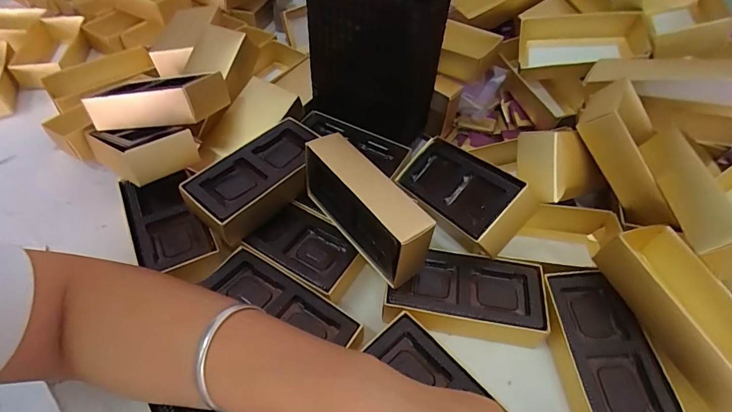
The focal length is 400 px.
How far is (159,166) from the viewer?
1.237 ft

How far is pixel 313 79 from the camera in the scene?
0.421 metres

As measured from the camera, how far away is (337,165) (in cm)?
30.1

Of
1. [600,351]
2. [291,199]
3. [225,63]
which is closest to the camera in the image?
[600,351]

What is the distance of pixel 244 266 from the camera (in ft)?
1.009

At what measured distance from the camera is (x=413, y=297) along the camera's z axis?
0.294 m

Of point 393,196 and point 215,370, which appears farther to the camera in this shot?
point 393,196

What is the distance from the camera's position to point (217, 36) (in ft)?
1.373

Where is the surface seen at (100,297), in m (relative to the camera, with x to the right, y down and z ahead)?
(-0.151, 0.052, 0.230)

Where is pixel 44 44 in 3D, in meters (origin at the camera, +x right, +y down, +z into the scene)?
(-0.444, -0.223, 0.559)

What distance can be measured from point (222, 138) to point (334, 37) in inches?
5.52

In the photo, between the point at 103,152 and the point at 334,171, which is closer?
the point at 334,171

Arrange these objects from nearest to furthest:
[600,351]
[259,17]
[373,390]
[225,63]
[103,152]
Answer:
[373,390], [600,351], [103,152], [225,63], [259,17]

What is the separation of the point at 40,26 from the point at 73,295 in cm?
50.8

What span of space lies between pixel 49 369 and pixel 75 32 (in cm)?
50.1

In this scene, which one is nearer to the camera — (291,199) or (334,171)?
(334,171)

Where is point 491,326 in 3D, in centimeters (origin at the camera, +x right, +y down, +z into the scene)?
(8.8, 8.4, 28.3)

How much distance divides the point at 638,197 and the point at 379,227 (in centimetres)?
21.9

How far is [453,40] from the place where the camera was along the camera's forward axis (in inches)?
17.53

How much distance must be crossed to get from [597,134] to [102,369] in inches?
14.39

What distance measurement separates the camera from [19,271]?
218mm

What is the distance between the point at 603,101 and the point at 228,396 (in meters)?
0.352

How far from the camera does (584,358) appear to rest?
0.269 metres
